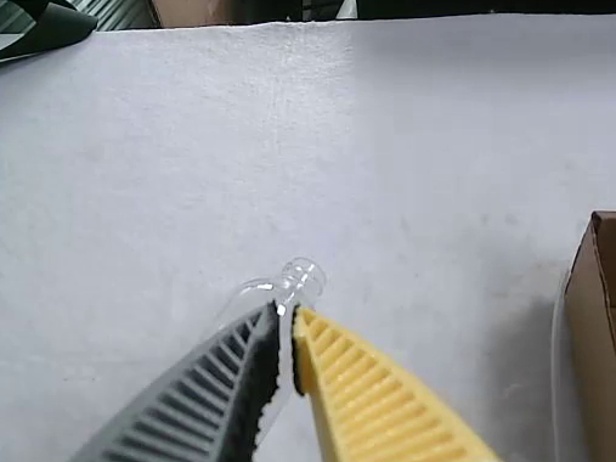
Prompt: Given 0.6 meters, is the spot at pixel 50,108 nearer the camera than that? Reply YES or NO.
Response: YES

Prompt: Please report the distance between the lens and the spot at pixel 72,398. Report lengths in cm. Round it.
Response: 27 centimeters

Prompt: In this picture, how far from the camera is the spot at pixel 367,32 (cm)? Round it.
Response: 48 centimeters

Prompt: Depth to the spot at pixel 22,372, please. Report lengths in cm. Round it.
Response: 28 centimeters

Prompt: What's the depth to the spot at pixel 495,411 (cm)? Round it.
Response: 24 centimeters

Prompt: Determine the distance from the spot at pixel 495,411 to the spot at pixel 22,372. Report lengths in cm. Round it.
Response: 23 centimeters

